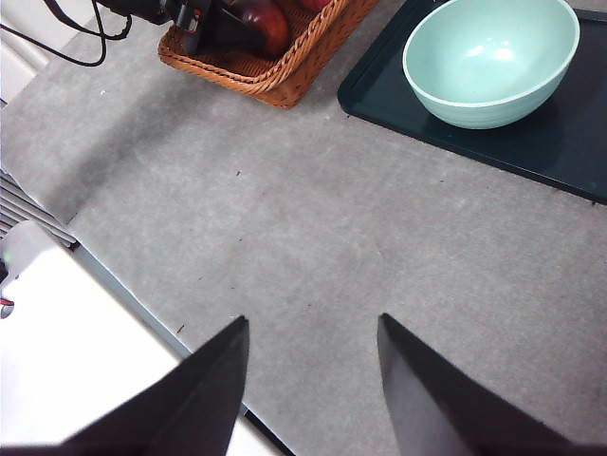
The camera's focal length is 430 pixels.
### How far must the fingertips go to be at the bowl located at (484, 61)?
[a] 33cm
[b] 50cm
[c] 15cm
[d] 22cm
a

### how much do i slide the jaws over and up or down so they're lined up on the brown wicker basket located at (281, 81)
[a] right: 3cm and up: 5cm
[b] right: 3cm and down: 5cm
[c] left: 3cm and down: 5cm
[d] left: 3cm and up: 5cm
d

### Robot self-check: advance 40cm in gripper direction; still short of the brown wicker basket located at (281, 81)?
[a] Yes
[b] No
b

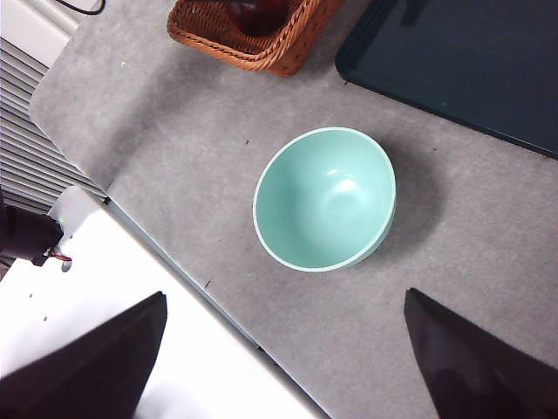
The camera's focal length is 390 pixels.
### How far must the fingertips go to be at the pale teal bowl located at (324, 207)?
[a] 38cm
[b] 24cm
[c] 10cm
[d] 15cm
b

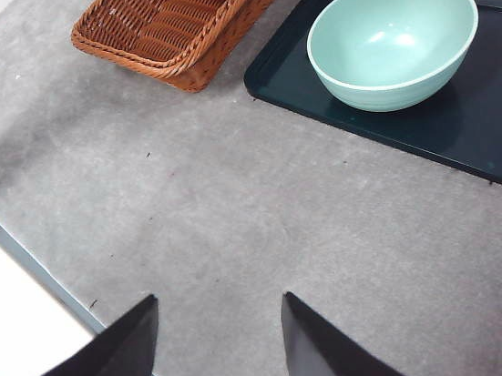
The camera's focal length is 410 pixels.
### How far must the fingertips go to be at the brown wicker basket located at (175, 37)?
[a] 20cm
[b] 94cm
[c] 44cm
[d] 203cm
c

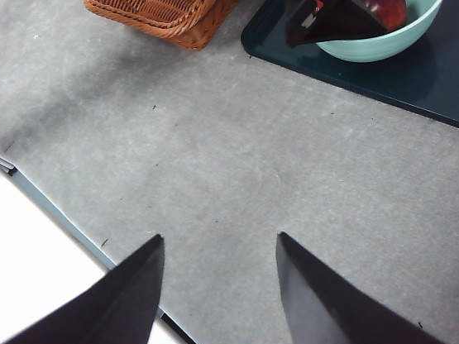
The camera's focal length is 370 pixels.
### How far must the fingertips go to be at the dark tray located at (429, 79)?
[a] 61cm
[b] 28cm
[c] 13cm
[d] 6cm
b

